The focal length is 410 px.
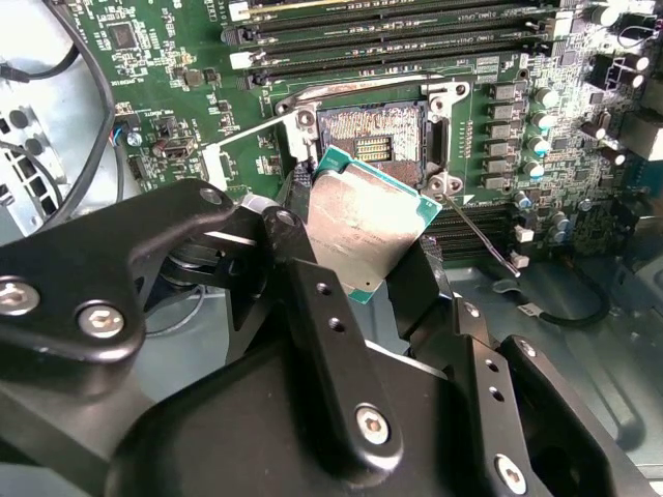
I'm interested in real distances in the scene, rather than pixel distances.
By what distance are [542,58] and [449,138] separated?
0.193 feet

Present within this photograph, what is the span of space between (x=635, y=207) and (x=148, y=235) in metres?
0.265

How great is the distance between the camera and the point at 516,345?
111 mm

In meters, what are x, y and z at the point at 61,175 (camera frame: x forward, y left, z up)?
(0.257, 0.170, 0.045)

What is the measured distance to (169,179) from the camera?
0.246m

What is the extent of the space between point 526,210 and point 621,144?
60 millimetres

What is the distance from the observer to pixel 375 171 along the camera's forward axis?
13.6 centimetres

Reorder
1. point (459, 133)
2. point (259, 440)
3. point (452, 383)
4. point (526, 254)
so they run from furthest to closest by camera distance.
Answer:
point (526, 254)
point (459, 133)
point (452, 383)
point (259, 440)

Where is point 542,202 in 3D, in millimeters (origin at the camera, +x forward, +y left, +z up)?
(252, -131, 27)

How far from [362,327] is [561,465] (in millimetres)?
161

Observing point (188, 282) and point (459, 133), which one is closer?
point (188, 282)

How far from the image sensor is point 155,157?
0.780 feet

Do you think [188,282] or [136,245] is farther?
[188,282]

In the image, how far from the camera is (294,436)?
64 millimetres

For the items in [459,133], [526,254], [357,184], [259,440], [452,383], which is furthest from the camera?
[526,254]

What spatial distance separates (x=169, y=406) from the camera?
0.200ft

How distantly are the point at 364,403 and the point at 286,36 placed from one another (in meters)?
0.185

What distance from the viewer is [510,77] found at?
21.1 cm

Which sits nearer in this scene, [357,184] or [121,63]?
[357,184]

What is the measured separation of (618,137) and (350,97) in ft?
0.500

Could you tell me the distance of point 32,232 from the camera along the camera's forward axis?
17.6 cm

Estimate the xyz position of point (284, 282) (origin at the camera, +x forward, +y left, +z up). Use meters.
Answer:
(0.094, 0.010, -0.008)

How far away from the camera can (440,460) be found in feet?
0.237
